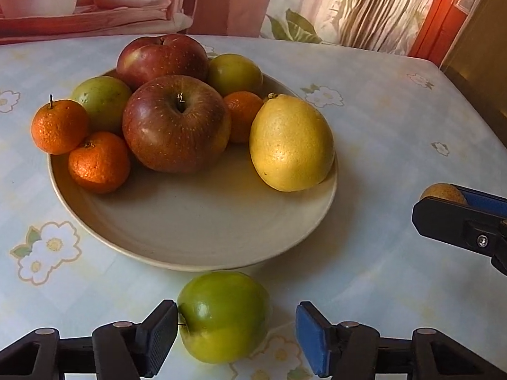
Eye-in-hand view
Q: Shove the kiwi at 439,193 toward the green apple at 223,316: does it go right or left in this picture?
A: left
Q: If one person said the green apple at 223,316 is left of the kiwi at 439,193 and another said the kiwi at 439,193 is left of the green apple at 223,316, which claim would be wrong, the first claim or the second claim?
A: the second claim
Q: Turn the image a quarter turn counterclockwise. Which of the big lemon at 292,144 or the green apple at 223,316 would then be further left?
A: the big lemon
